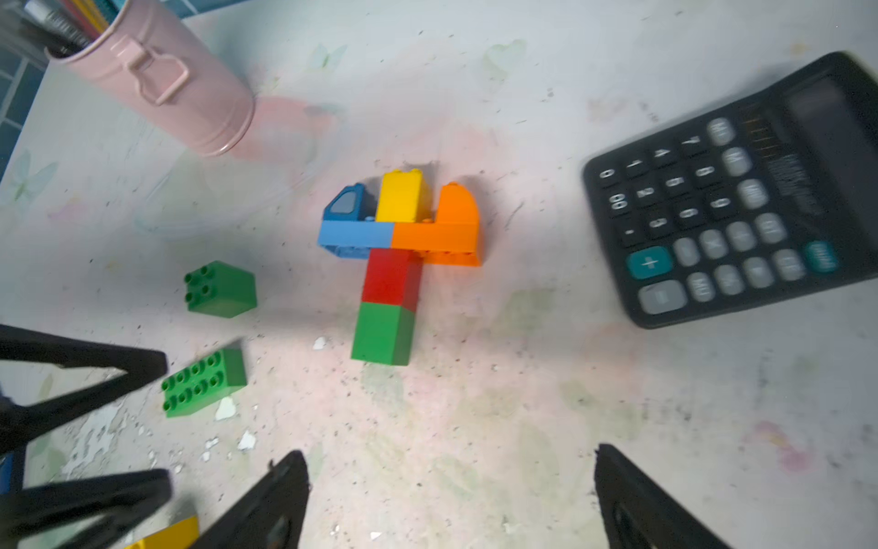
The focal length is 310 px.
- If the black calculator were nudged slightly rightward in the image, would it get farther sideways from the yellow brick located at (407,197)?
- Yes.
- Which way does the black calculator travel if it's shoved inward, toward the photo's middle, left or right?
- Left.
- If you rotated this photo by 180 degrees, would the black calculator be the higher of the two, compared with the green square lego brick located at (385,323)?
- No.
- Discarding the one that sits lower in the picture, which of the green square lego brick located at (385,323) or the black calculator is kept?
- The black calculator.
